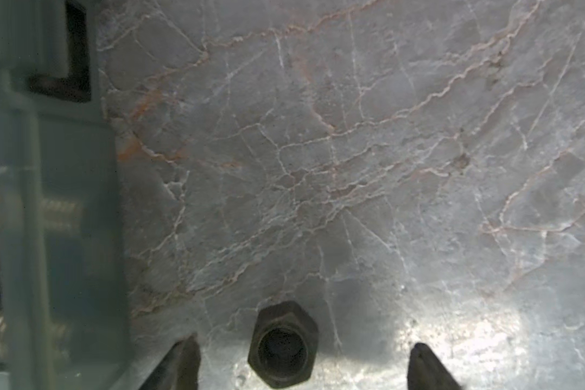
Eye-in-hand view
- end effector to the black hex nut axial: 1.7cm.
